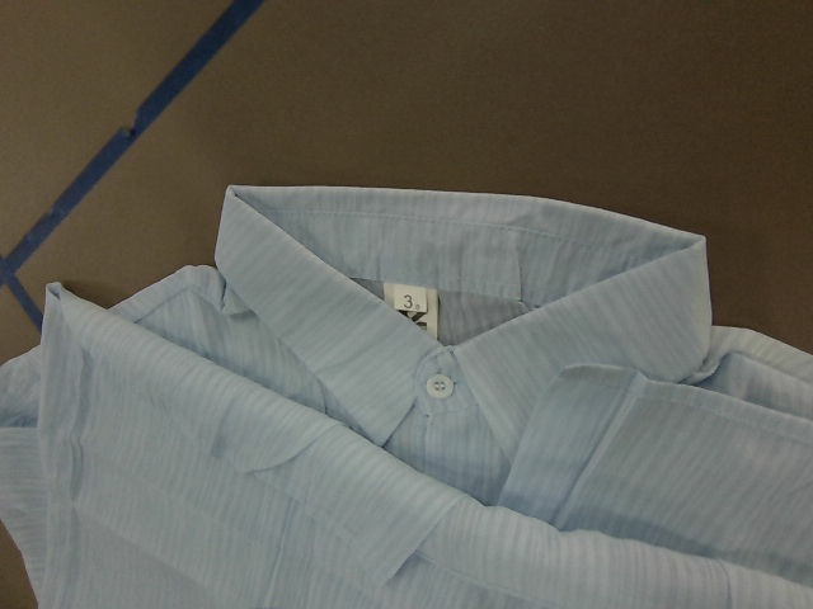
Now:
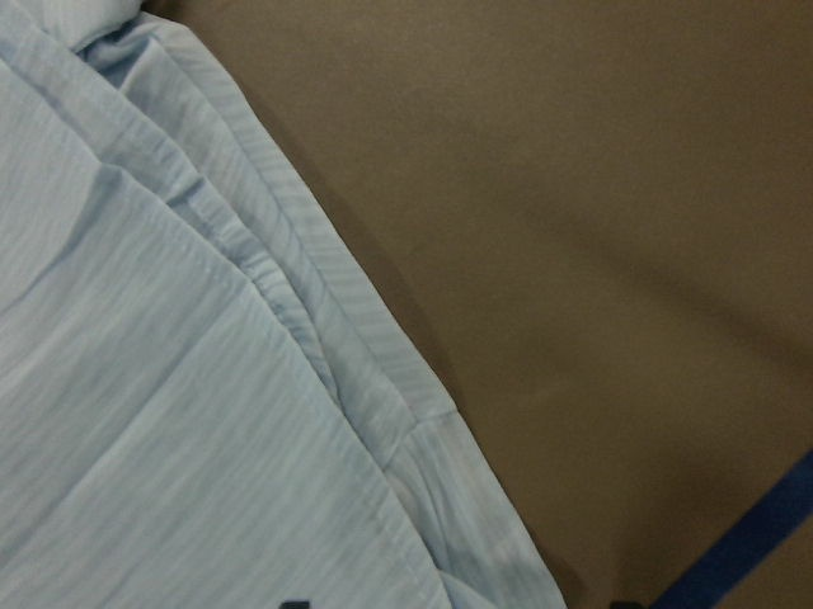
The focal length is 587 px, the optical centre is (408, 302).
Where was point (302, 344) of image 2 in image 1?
out of view
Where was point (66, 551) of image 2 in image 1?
out of view
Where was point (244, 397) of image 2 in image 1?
out of view
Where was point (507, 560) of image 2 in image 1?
out of view
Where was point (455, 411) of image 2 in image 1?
out of view
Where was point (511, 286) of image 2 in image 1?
out of view
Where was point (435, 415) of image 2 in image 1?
out of view
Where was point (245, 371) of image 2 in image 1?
out of view
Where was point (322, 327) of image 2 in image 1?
out of view
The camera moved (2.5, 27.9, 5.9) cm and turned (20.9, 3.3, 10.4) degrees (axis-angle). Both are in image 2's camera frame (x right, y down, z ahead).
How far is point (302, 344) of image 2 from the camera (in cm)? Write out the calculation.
Same point in image 1: out of view, so can't triangulate
Estimated depth ≈ 17.1 cm
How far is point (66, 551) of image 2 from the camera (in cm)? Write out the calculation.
Same point in image 1: out of view, so can't triangulate
Estimated depth ≈ 18.3 cm
